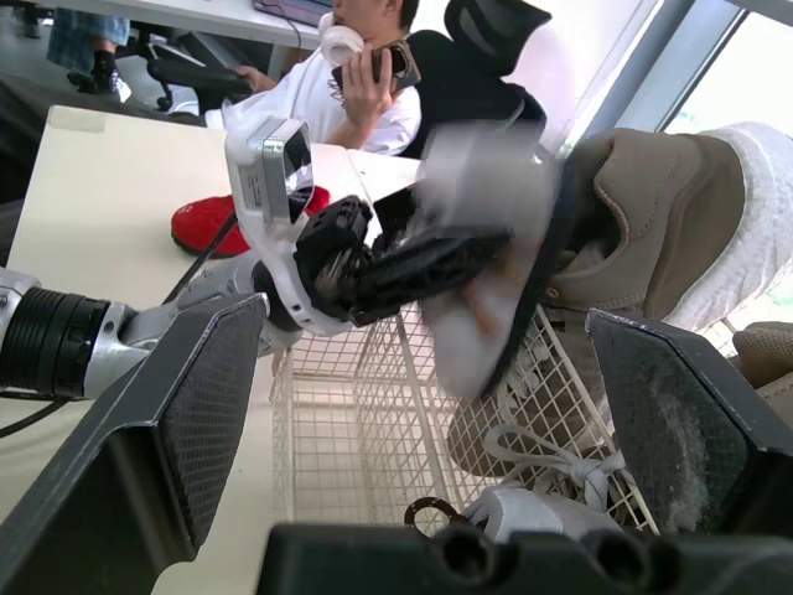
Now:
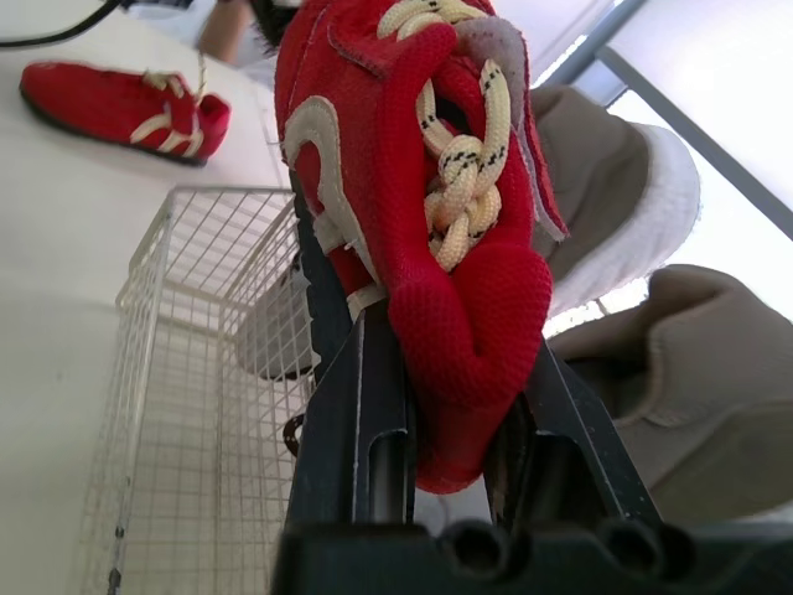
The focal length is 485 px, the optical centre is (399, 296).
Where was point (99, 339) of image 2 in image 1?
[262, 436]
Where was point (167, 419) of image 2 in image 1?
[327, 498]
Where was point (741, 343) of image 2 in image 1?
out of view
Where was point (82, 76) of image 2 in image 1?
[207, 211]
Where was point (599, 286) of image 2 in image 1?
[715, 313]
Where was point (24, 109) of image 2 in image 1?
[175, 249]
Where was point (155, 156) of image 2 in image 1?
hidden
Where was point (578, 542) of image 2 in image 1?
on the gripper
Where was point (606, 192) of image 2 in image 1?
[692, 223]
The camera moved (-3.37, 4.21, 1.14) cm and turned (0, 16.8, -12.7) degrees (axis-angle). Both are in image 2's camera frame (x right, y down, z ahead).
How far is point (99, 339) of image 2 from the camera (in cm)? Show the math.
Same point in image 1: (262, 436)
Lens distortion: small
Without the rotation = (262, 436) rotated by (0, -16.8, 12.7) degrees = (56, 401)
Parallax in y = 401 - 339 = 62 px
Pixels from centre = 401 - 296 = 105 px
Depth = (focal length * move down - pixels from centre * move ahead) / parallax = (485 * 4.21 - 105 * 1.14) / 62 = (2041.85 - 119.7) / 62 = 1922.15 / 62 = 31.0 cm
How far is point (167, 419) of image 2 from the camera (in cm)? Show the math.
Same point in image 1: (327, 498)
Lens distortion: small
Without the rotation = (327, 498) rotated by (0, -16.8, 12.7) degrees = (122, 480)
Parallax in y = 480 - 419 = 61 px
Pixels from centre = 480 - 296 = 184 px
Depth = (focal length * move down - pixels from centre * move ahead) / parallax = (485 * 4.21 - 184 * 1.14) / 61 = (2041.85 - 209.76) / 61 = 1832.09 / 61 = 30.0 cm
